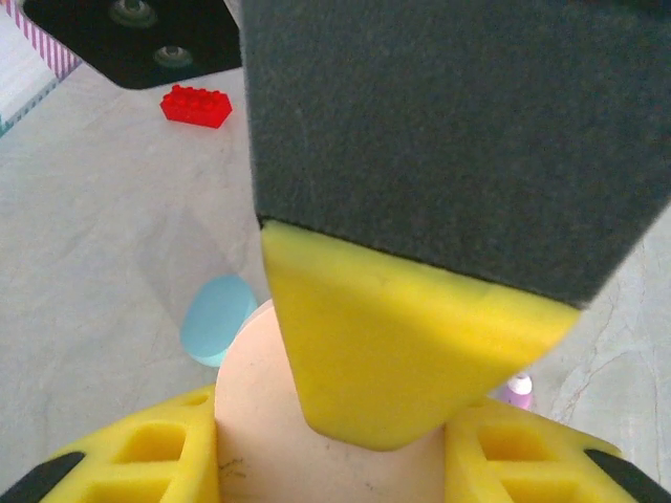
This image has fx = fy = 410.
<question>Need depth of the blue case seen at (218,318) from the camera.</question>
<answer>The estimated depth of the blue case seen at (218,318) from the camera is 261 millimeters.</answer>
<question>Taking depth into account, what's the distance between the blue case seen at (218,318) and the surface at (70,139)?</question>
<answer>The actual distance between the blue case seen at (218,318) and the surface at (70,139) is close to 305 millimeters.</answer>
<question>Is the surface at (115,209) set back farther from the camera than the surface at (239,481)?</question>
<answer>Yes.</answer>
<question>In this image, is the surface at (142,122) over 600 millimeters away from the camera?</question>
<answer>No.</answer>
<question>What is the distance between the camera and the surface at (640,320)?</question>
<answer>Looking through the camera, the surface at (640,320) is about 255 millimeters away.</answer>
